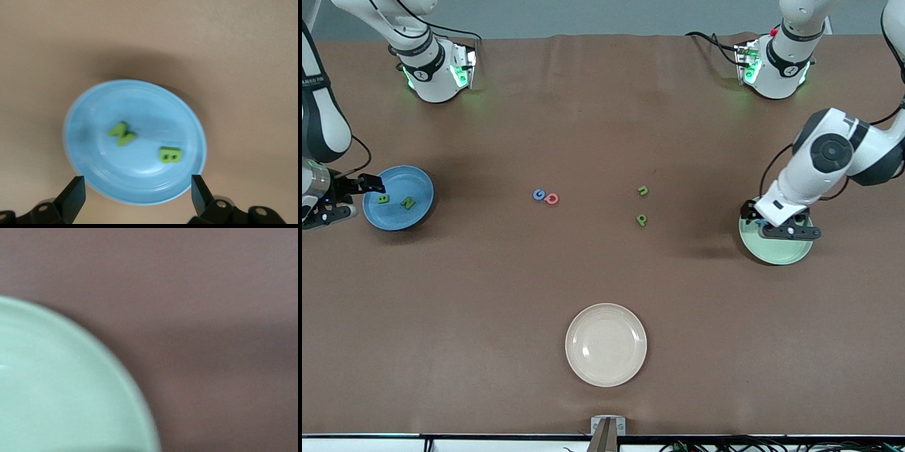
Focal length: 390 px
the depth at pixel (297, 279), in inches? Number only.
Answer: 9.4
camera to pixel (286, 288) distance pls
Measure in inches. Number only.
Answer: 9.3
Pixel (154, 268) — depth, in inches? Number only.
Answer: 9.0
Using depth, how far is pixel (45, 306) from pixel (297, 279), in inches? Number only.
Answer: 5.8
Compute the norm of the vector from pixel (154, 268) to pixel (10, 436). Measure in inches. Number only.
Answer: 5.2
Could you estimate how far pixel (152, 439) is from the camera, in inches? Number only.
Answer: 8.0
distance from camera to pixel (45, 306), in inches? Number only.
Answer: 8.8
